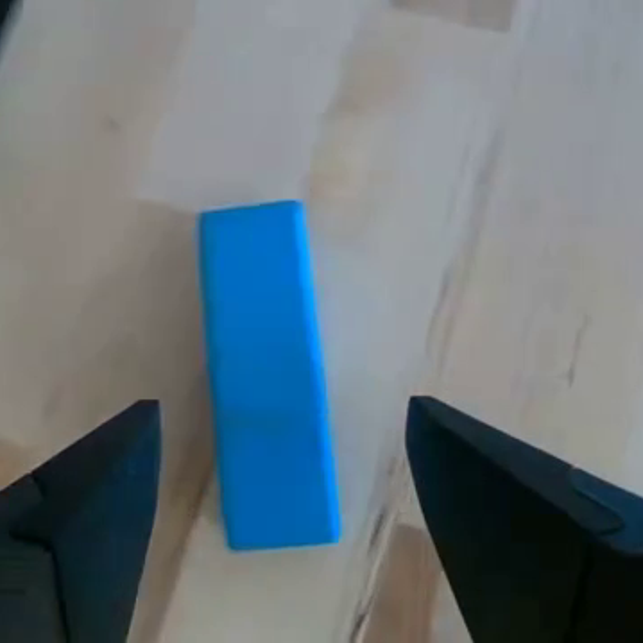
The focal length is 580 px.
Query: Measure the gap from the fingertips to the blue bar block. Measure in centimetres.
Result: about 2.2 cm
